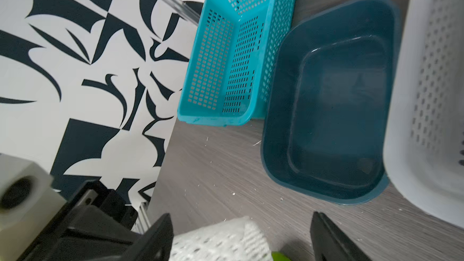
Q: If the white basket at 447,143 were pushed to the left in the image, would it end up nearer the photo's centre?
[A] yes
[B] no
A: [A]
Q: Sliding the camera sideways to get the blue tray at 323,138 out of the shot quickest, which way should it move, right or left?
[A] left
[B] right
A: [A]
Q: Which half of the photo would a careless crop have to discard to lose the part of the blue tray at 323,138, right or left?
[A] left
[B] right
A: [B]
